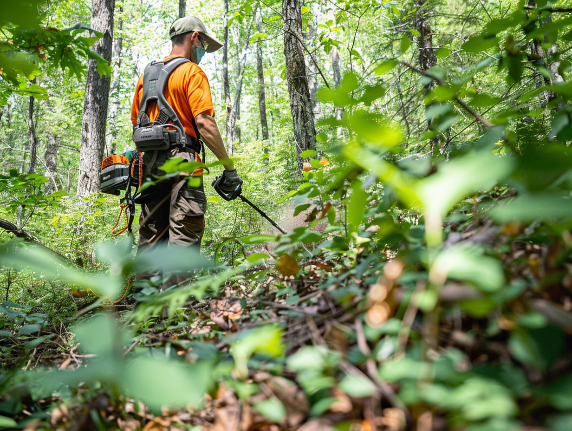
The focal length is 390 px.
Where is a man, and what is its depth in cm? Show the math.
Position in the image: (195, 117)
Edge pixels: (167, 287), (195, 16)
Span in pixels = sqrt((195 - 167)^2 + (287 - 16)^2) = 272 px
Real span: about 159.6 cm
Distance from the camera = focal length * real span / span in pixels = 390 * 159.6 / 272 = 228.8 cm
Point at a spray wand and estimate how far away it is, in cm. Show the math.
Position in the image: (242, 198)
Edge pixels: (213, 179), (285, 232)
Span in pixels = sqrt((285 - 213)^2 + (232 - 179)^2) = 89 px
Real span: about 52.3 cm
Distance from the camera = focal length * real span / span in pixels = 390 * 52.3 / 89 = 229.2 cm
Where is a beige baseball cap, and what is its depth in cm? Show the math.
Position in the image: (195, 27)
Edge pixels: (175, 21), (222, 45)
Span in pixels = sqrt((222 - 175)^2 + (45 - 21)^2) = 53 px
Real span: about 33.5 cm
Distance from the camera = focal length * real span / span in pixels = 390 * 33.5 / 53 = 246.5 cm
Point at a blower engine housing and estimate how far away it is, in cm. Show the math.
Position in the image: (114, 174)
Edge pixels: (109, 194), (119, 155)
Span in pixels = sqrt((119 - 109)^2 + (194 - 155)^2) = 40 px
Real span: about 24.5 cm
Distance from the camera = focal length * real span / span in pixels = 390 * 24.5 / 40 = 238.9 cm
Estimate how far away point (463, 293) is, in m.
0.687
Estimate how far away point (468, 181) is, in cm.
64.0
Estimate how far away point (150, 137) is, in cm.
218.4
